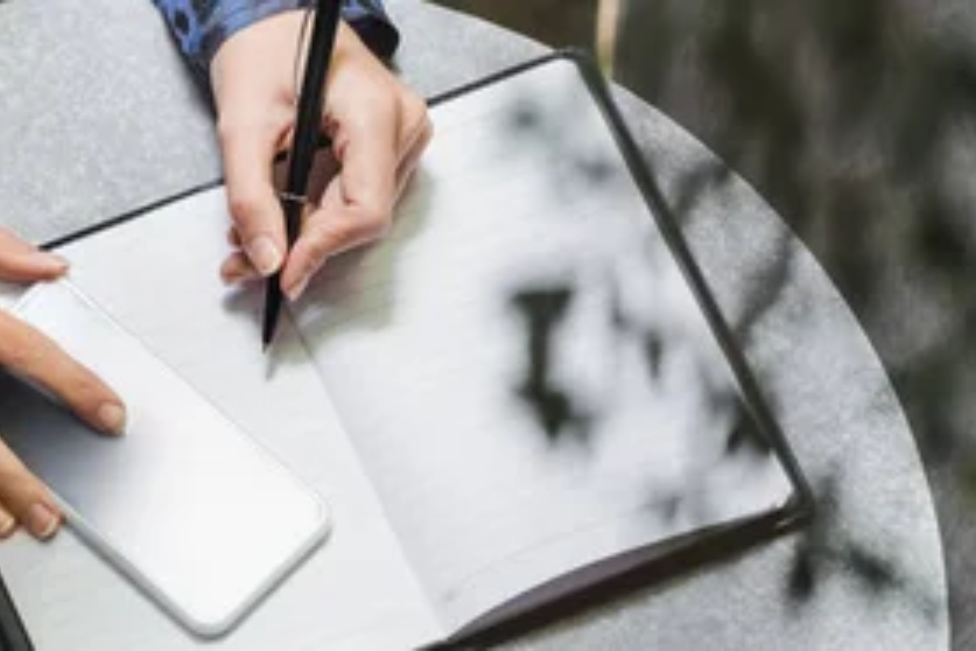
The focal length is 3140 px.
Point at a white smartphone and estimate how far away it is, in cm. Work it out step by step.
Location: (155, 470)
Edges: (15, 309), (274, 586)
Span in the image = √((274 − 15)² + (586 − 309)²) = 379 px
Real span ≈ 13.0 cm
Depth = focal length × real span ÷ span in the image = 3140 × 13.0 ÷ 379 = 107.7 cm
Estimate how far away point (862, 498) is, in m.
1.091
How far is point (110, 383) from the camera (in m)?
1.098
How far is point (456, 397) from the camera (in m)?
1.093
